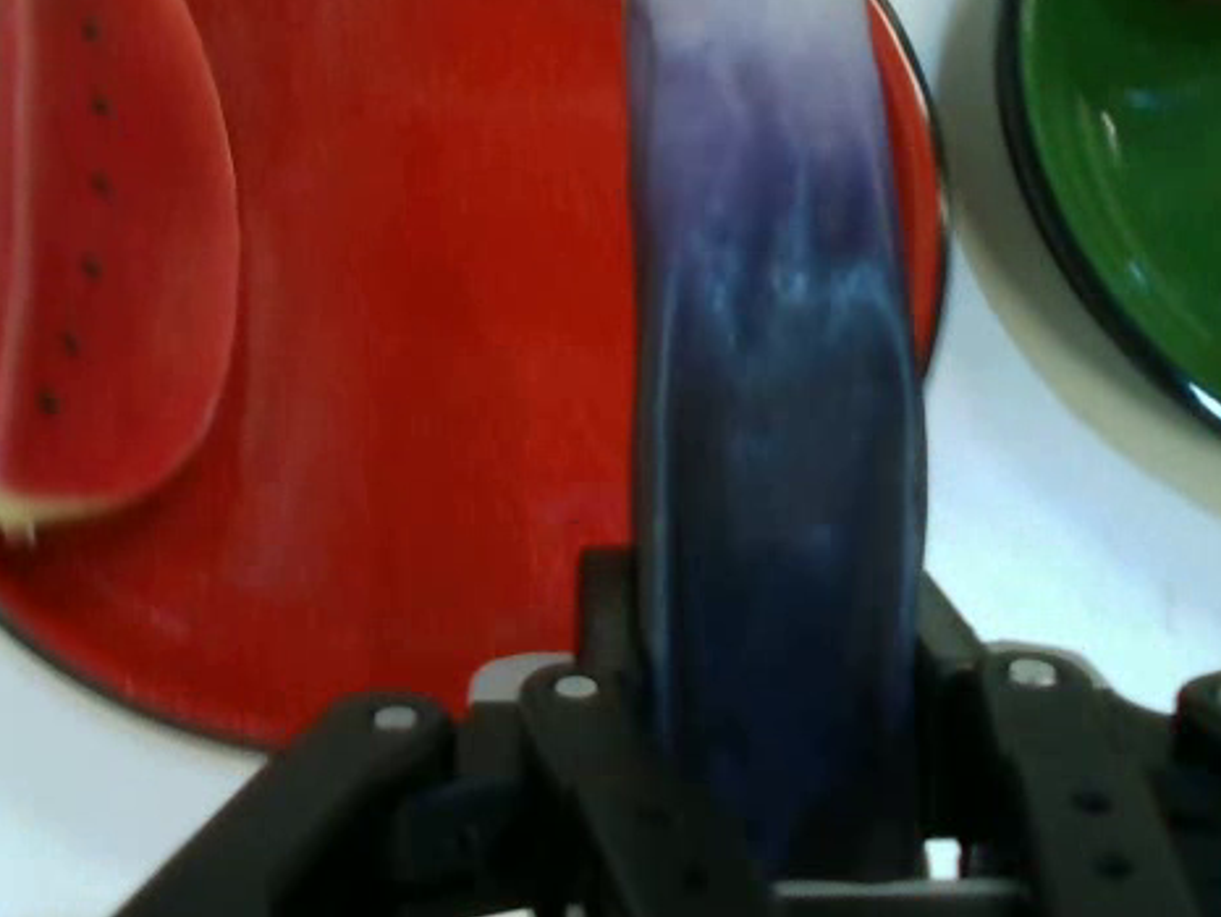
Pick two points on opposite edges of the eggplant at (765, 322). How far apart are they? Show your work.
Real size ≈ 2.5 cm
Edge pixels: (639, 324), (906, 320)
Size in pixels = √((906 - 639)² + (324 - 320)²) = 267 px
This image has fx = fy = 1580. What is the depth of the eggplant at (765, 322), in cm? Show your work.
Distance from the camera = focal length · real size / size in pixels = 1580 · 2.5 / 267 = 14.8 cm
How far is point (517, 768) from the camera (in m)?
0.14
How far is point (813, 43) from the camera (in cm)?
15.5
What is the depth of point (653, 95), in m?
0.16
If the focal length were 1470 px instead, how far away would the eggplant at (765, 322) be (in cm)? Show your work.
Distance from the camera = focal length · real size / size in pixels = 1470 · 2.5 / 267 = 13.8 cm
